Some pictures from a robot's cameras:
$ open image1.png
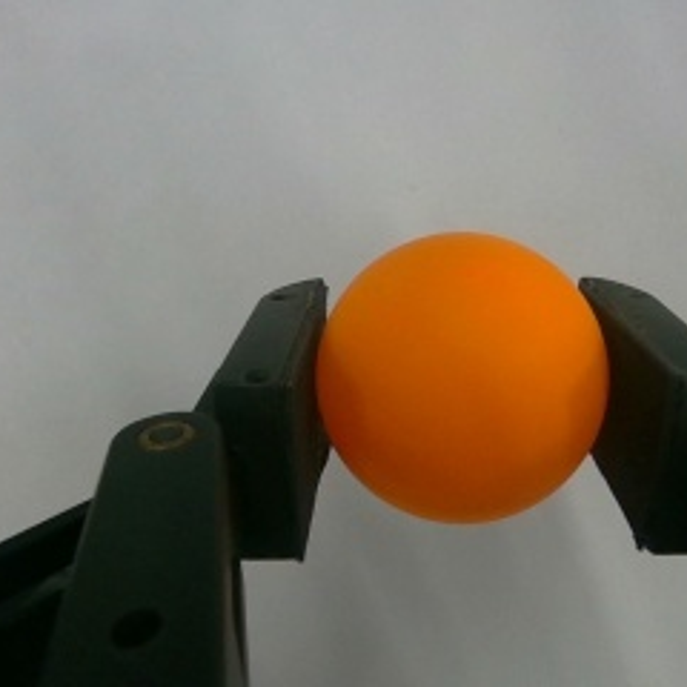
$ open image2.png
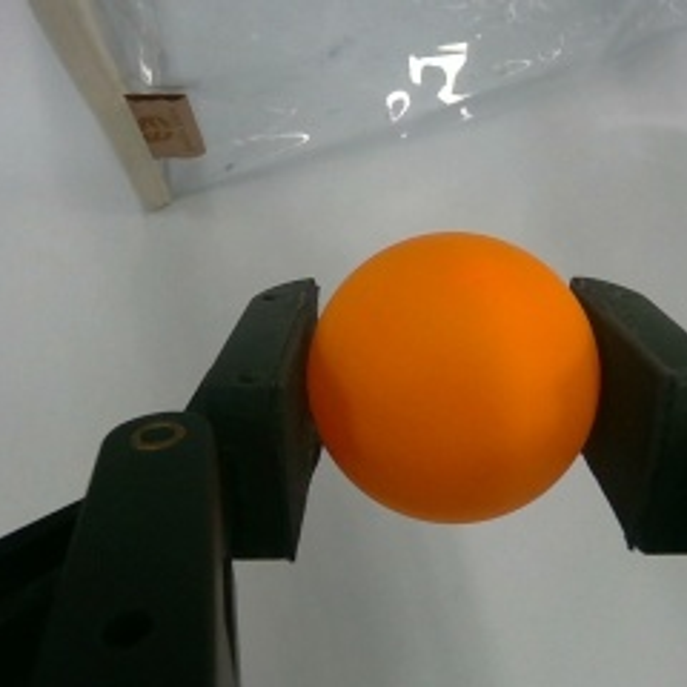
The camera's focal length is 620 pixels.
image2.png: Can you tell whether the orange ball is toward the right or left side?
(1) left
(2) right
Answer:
(2)
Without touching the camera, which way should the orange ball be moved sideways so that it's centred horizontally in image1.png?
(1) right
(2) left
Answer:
(2)
